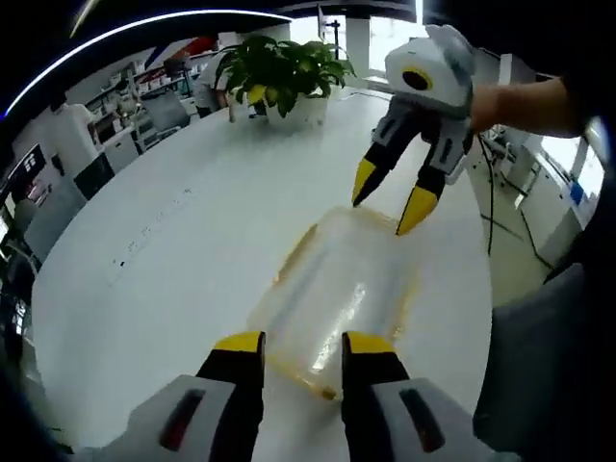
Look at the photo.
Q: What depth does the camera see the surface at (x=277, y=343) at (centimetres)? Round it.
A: 20 cm
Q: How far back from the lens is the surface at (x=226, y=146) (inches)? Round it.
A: 21 in
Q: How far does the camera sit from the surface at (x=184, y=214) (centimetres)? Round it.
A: 34 cm
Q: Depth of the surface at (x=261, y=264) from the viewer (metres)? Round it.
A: 0.26 m
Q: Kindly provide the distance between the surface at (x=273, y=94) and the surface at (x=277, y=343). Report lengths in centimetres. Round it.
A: 52 cm
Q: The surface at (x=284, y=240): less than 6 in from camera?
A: no
